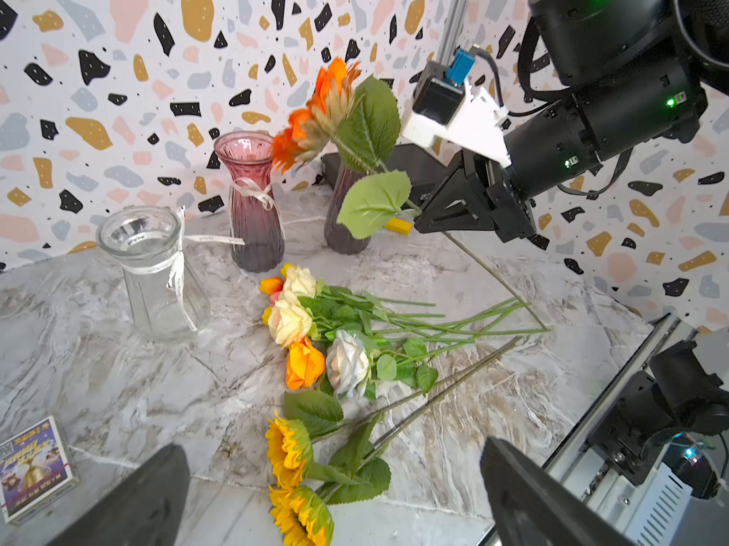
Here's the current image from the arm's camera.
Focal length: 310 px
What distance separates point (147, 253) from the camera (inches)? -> 13.1
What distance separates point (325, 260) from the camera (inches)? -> 24.6
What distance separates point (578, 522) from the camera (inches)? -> 2.5
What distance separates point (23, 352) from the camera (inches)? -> 15.4
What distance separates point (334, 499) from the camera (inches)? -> 13.8
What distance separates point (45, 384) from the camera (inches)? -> 14.6
